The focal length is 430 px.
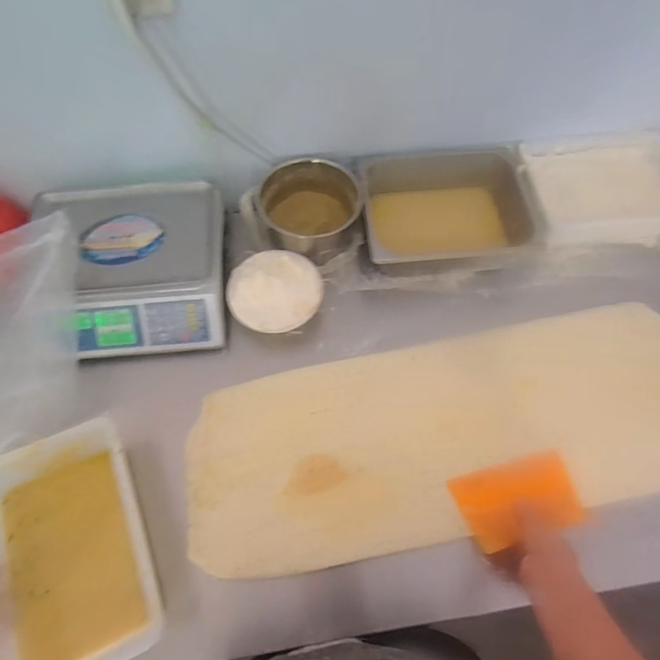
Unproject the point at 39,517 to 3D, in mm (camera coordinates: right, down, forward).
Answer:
(-445, 288, 661)

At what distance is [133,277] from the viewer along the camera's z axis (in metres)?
0.773

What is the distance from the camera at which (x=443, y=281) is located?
2.906 ft

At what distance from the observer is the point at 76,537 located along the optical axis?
26.59 inches

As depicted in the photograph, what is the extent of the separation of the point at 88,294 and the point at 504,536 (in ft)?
2.559

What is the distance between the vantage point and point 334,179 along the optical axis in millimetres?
861

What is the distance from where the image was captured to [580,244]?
0.930 metres

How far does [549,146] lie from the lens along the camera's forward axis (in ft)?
3.152

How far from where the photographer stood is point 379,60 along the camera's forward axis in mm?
1039

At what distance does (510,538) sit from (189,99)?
87.2 centimetres

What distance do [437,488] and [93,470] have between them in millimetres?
562

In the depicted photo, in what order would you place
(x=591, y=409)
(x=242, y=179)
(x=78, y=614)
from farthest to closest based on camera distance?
(x=242, y=179) > (x=591, y=409) > (x=78, y=614)

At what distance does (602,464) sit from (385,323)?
450mm

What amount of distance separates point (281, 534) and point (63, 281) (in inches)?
21.59

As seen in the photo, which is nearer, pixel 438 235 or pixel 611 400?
pixel 611 400

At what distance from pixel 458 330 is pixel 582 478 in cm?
32.6

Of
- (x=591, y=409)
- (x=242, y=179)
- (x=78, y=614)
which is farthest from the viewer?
(x=242, y=179)

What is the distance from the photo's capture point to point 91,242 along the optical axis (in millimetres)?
751

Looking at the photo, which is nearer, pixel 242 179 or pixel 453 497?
pixel 453 497

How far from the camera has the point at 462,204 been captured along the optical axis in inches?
37.51

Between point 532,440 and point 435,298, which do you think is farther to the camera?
point 435,298

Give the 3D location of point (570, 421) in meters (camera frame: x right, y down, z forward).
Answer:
(0.422, 0.160, 0.756)

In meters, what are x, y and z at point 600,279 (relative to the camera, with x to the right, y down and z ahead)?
(0.569, -0.105, 0.907)
